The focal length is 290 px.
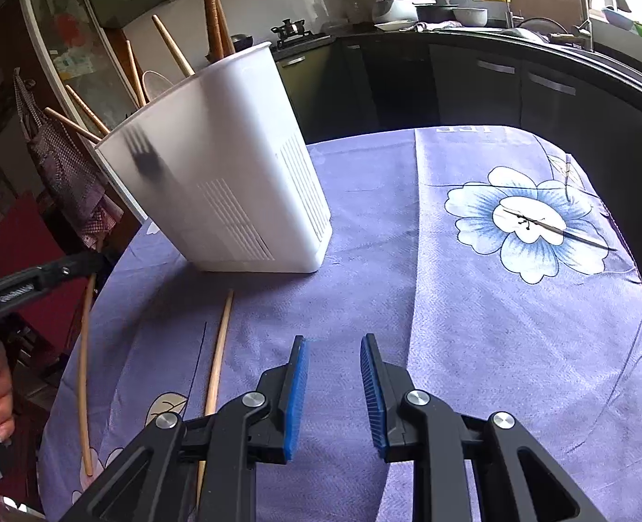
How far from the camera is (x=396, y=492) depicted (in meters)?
0.103

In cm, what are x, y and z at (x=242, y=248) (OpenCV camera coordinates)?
(-6.0, -1.0, 21.2)

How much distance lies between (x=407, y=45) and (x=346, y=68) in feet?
2.556

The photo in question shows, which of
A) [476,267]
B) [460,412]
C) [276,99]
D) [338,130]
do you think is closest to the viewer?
[460,412]

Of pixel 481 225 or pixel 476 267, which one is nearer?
pixel 476 267

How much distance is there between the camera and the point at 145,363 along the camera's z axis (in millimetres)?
212

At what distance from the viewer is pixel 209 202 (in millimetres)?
179

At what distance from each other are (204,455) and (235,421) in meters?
0.015

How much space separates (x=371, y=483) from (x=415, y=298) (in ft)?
0.381

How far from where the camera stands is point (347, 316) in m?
0.185

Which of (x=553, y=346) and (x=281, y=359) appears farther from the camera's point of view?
(x=281, y=359)

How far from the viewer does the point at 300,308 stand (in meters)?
0.201

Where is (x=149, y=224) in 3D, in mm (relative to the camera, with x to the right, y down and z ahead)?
(-283, -63, 408)

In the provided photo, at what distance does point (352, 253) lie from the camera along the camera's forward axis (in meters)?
0.222

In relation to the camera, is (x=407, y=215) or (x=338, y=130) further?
(x=338, y=130)

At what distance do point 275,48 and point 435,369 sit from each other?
210.0 cm

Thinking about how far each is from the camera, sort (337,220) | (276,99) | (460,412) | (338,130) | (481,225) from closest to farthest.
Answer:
(460,412), (276,99), (481,225), (337,220), (338,130)

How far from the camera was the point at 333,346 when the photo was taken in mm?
173

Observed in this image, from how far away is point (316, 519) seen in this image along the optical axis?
0.104 m

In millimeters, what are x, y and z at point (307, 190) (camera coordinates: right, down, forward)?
(-10, -48, 191)

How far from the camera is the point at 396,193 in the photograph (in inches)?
10.08

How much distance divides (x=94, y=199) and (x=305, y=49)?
1.395 metres

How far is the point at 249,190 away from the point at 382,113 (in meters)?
1.556
